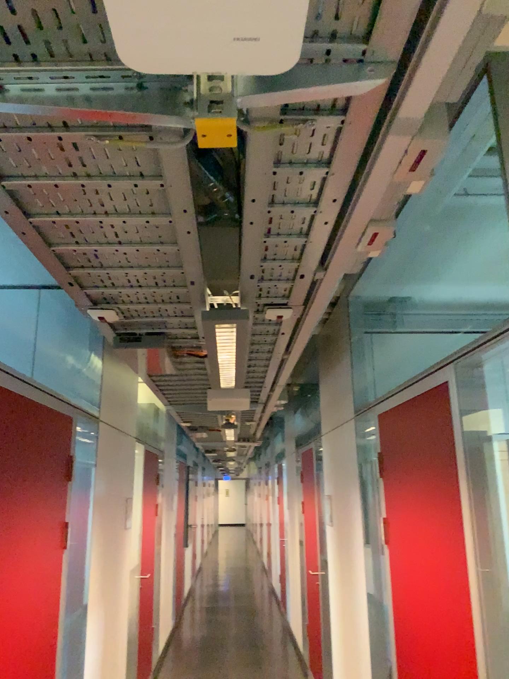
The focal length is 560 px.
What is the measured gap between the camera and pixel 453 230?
142 inches

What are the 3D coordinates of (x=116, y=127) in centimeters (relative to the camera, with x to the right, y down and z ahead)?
(-22, -34, 93)

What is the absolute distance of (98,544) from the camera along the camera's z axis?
10.2ft

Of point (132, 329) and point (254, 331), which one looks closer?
point (132, 329)

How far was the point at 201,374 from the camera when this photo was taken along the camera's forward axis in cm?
291

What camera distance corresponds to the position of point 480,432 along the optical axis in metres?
1.73

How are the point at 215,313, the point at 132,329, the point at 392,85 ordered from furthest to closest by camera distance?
the point at 132,329 > the point at 215,313 > the point at 392,85

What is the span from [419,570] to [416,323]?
2.49 metres

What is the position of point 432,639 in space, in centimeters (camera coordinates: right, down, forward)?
(64, 111, 204)

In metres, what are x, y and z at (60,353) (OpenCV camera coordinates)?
(-1.16, 0.12, 3.40)

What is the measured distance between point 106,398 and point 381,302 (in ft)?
6.49

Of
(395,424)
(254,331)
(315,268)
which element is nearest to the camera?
(315,268)

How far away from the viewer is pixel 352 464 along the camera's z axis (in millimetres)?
3521

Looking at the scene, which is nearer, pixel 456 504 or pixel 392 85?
pixel 392 85

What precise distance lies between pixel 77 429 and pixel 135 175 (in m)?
1.91

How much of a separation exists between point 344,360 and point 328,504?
3.73 ft

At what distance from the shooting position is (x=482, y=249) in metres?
3.59

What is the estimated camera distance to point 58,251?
1369 millimetres

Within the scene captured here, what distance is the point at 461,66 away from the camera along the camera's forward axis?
2.59ft

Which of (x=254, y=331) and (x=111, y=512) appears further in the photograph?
(x=111, y=512)

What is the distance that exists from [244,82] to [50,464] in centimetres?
195

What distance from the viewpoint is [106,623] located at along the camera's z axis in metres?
3.34

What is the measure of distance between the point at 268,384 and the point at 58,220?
2.06 metres
